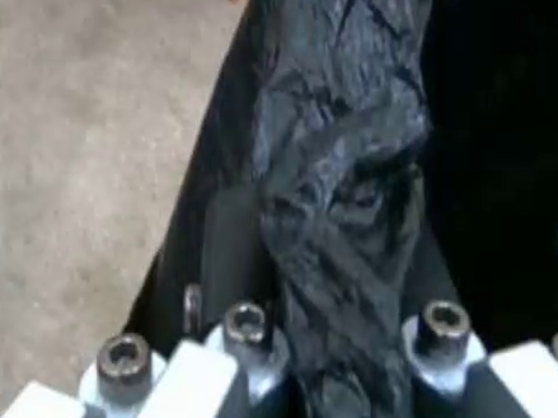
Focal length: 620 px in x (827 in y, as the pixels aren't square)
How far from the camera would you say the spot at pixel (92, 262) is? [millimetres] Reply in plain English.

From where the picture was taken, the spot at pixel (92, 262) is about 579 mm away.

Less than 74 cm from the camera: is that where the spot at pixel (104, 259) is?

yep

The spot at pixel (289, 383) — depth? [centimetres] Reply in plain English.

From the viewpoint of this photo, the spot at pixel (289, 383) is 9.2 cm away.

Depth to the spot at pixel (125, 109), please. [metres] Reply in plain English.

From the lens, the spot at pixel (125, 109) is about 0.716 m away.

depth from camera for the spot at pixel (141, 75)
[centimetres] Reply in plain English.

The depth of the spot at pixel (141, 75) is 76.2 cm.

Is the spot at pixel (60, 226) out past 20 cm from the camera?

yep

